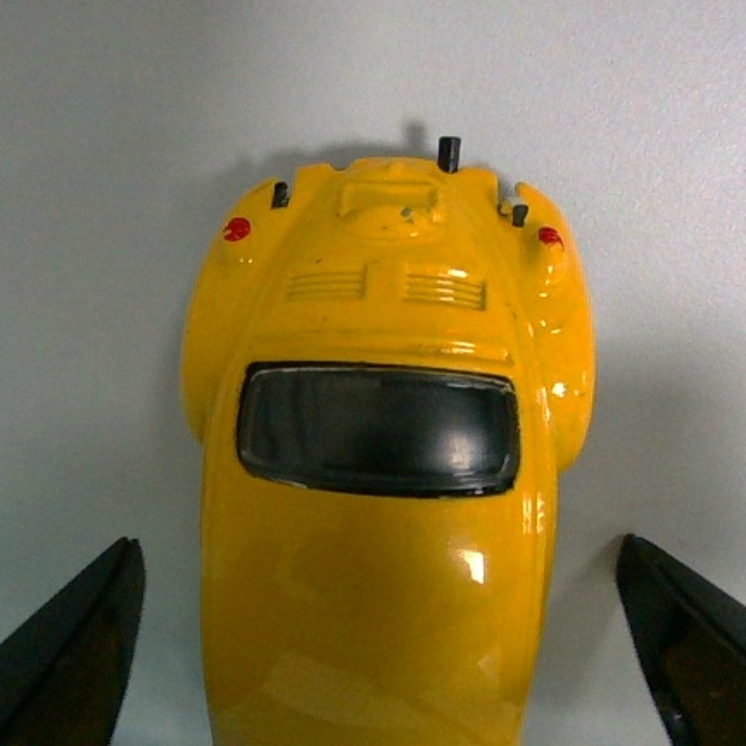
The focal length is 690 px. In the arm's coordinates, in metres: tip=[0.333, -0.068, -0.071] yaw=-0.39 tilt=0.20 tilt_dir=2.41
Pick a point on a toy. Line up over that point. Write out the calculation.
Toy: pixel (380, 320)
Where the gripper would land: (367, 543)
Error right in the picture ≈ 0.001 m
Error up in the picture ≈ 0.040 m
Picture right, in the arm's axes = (cos(yaw), sin(yaw)) = (cos(-0.39), sin(-0.39)) = (0.925, -0.380)
Picture up, in the arm's axes = (-sin(yaw), cos(yaw)) = (0.380, 0.925)
Move = error right * picture right + error up * picture up = 0.001 * (0.925, -0.380) + 0.040 * (0.380, 0.925) = (0.016, 0.037) m
New position = tip + move = (0.333, -0.068) + (0.016, 0.037) = (0.349, -0.031) m
Length of the move = sqrt(0.016^2 + 0.037^2) = 0.040 m
Lined up before the move (within 0.02 m)? 0.040 >= 0.02, so no
